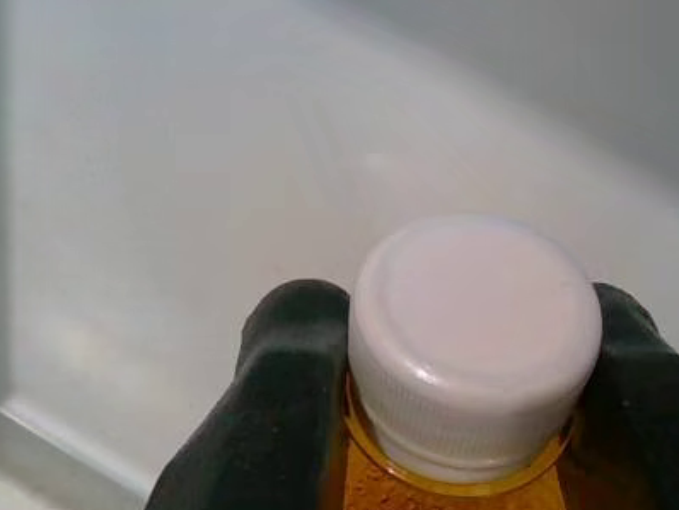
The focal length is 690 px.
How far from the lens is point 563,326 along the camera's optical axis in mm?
73

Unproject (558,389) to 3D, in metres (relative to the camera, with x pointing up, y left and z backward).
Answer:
(-0.014, -0.023, -0.070)

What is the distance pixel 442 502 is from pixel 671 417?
3.0 cm

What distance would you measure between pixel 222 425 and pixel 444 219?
0.037m

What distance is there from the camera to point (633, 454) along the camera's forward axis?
6.2 centimetres

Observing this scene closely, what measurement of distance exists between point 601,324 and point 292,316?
0.036 meters

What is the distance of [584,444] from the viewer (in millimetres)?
75

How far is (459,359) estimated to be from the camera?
0.227 feet

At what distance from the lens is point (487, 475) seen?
0.077 meters

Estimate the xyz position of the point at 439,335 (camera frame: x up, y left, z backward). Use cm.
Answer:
(-0.8, -1.0, -7.1)

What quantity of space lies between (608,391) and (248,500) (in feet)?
0.125

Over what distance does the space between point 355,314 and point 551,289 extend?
0.023 metres

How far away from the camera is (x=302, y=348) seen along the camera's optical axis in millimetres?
75

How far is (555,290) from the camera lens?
76 millimetres

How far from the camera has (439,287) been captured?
0.248ft

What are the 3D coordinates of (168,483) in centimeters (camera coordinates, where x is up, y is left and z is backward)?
(-2.1, 1.6, -6.4)

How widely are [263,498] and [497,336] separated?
29 millimetres

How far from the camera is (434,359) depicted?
0.069 metres
